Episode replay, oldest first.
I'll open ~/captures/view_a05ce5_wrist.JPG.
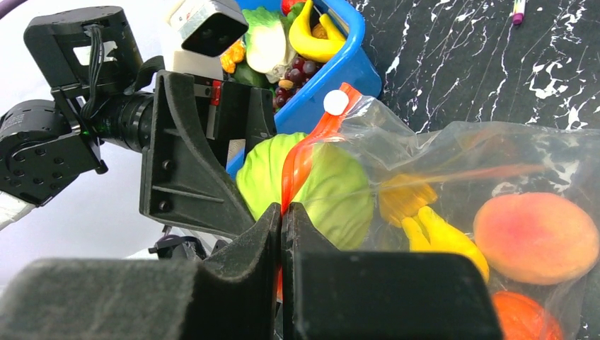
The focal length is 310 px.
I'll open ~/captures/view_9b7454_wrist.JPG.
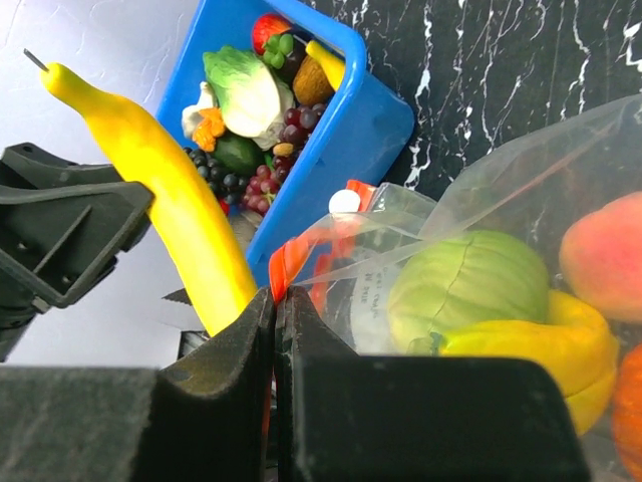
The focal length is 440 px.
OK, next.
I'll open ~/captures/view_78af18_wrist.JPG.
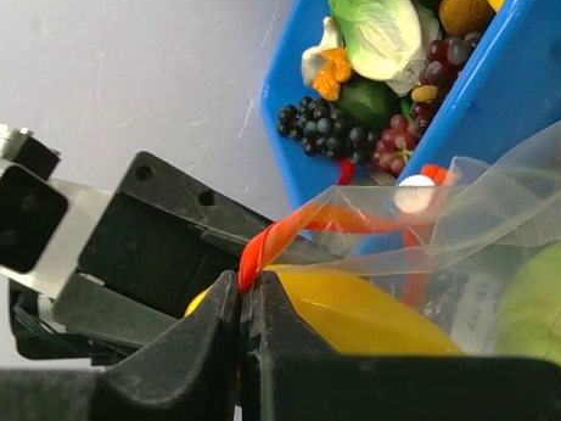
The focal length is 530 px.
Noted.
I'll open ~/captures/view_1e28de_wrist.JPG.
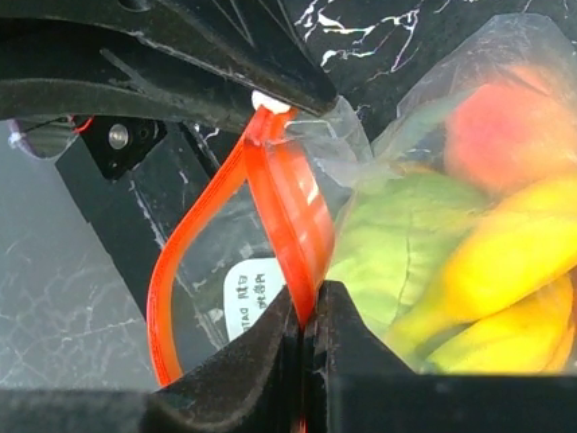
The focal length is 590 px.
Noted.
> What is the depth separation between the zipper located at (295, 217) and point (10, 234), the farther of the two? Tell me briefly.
0.398 m farther.
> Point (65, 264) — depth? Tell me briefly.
It's 0.524 m away.
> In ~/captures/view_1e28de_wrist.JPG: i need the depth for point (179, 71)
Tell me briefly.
Estimated at 0.207 m.
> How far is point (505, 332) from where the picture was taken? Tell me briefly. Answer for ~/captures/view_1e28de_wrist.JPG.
Its depth is about 0.210 m.
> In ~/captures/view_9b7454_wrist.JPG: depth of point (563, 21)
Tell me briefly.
About 0.348 m.
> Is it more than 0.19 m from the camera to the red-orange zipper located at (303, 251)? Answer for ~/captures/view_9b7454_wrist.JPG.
No
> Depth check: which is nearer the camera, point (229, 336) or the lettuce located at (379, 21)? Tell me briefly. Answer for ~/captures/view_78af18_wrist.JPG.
Looks like point (229, 336).
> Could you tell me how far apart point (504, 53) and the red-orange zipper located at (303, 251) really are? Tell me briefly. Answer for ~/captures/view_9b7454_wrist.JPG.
That's roughly 0.330 m.
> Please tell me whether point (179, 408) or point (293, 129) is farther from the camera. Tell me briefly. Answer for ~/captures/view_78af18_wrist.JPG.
Point (293, 129) lies farther out.
